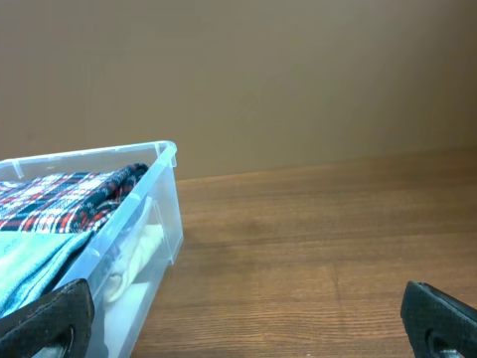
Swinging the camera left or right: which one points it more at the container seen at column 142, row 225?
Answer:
Left.
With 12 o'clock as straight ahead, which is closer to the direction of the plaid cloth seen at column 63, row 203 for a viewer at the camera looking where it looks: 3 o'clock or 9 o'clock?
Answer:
9 o'clock.
